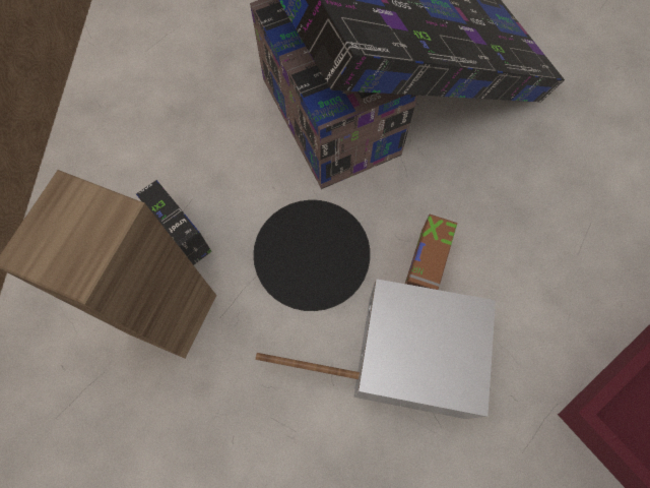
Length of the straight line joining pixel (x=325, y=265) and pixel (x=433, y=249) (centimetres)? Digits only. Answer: 7.7
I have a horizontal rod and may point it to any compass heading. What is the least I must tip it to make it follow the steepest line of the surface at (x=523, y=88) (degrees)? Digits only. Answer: 90
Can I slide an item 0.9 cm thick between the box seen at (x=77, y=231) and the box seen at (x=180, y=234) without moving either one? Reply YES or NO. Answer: YES
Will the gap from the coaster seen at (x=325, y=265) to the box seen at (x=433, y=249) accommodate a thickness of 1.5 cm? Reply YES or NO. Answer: YES
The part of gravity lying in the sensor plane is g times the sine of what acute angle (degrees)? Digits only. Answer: 21
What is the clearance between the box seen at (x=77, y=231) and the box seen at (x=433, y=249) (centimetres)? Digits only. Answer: 13.1
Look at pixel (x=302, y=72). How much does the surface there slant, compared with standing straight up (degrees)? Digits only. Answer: 90
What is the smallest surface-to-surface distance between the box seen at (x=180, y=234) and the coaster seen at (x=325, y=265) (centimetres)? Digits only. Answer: 3.1
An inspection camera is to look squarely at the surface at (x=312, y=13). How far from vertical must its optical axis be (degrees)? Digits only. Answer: 58
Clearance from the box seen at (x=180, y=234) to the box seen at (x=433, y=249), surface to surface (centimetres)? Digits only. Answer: 14.1
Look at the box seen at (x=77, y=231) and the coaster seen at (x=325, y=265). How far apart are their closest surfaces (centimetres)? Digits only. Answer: 3.2
